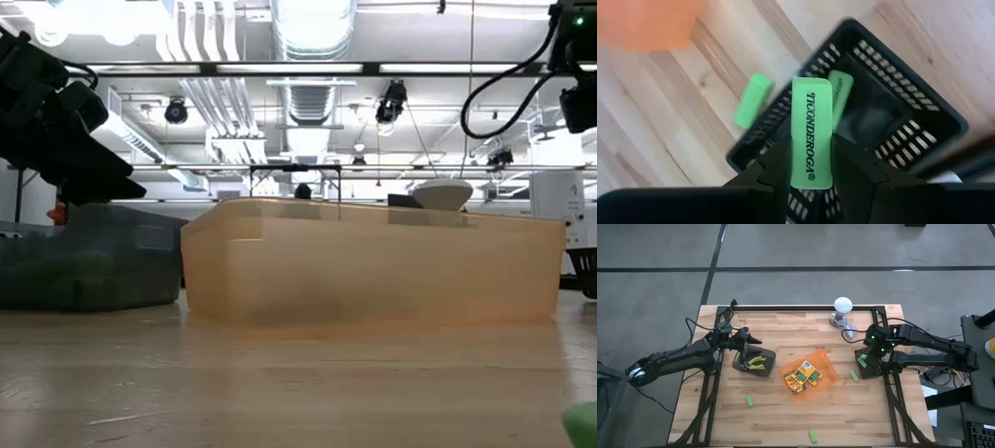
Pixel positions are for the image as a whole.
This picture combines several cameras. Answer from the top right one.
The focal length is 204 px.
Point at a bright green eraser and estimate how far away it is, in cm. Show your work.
Pixel: (811, 124)
Edges: (811, 78), (811, 189)
Apparent size = 189 - 78 = 111 px
Physical size ~ 5.6 cm
Distance from the camera = focal length * physical size / apparent size = 204 * 5.6 / 111 = 10.3 cm
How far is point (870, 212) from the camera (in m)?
0.062
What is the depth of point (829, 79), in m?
0.189
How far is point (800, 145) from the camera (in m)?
0.100
